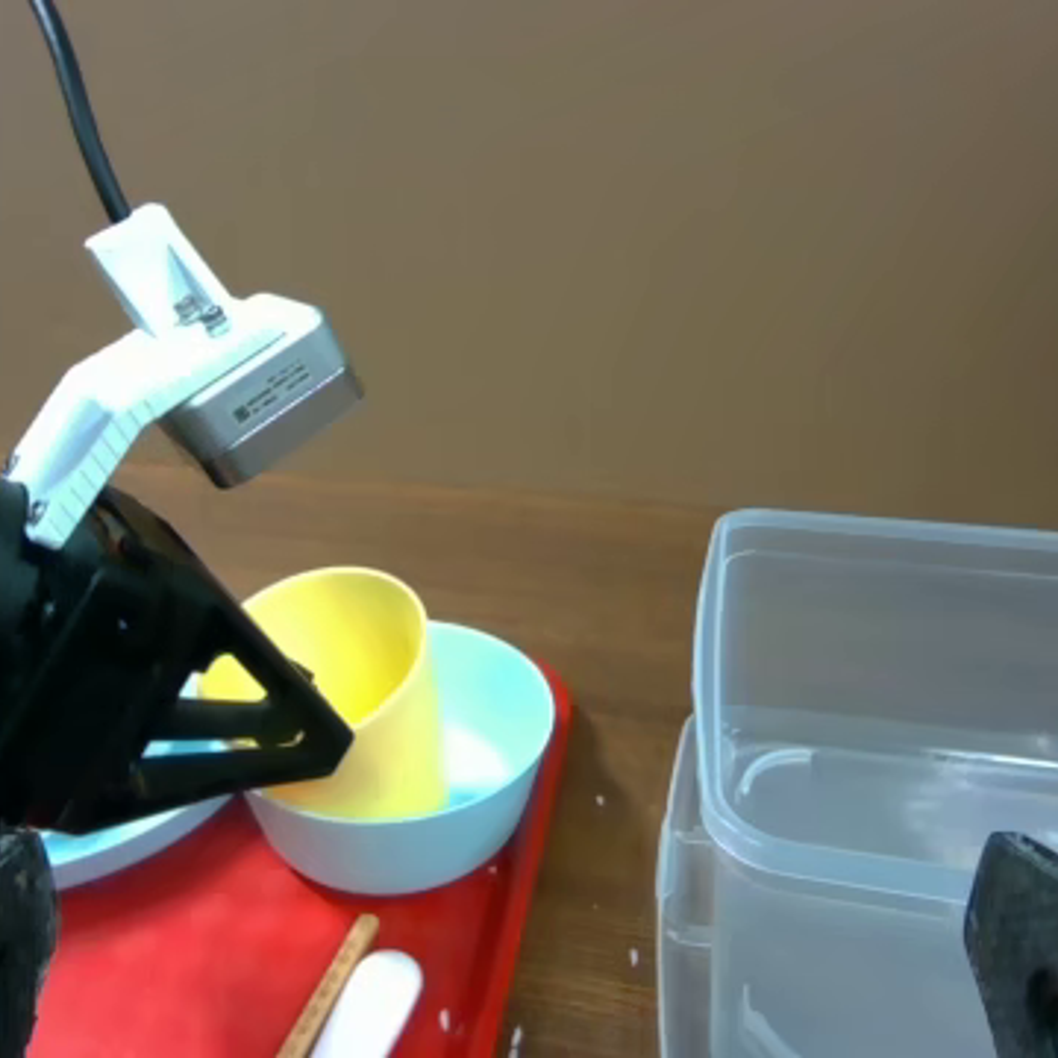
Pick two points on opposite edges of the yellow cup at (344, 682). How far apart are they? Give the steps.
Real span ≈ 8.8 cm
Edge pixels: (332, 568), (360, 819)
Apparent span = √((360 − 332)² + (819 − 568)²) = 253 px
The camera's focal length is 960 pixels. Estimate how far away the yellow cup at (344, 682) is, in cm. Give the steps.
Depth = focal length × real span / apparent span = 960 × 8.8 / 253 = 33.4 cm
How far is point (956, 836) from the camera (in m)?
0.353
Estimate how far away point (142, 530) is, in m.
0.222
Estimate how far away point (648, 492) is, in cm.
63.0
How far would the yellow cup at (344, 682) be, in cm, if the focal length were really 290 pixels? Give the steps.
Depth = focal length × real span / apparent span = 290 × 8.8 / 253 = 10.1 cm
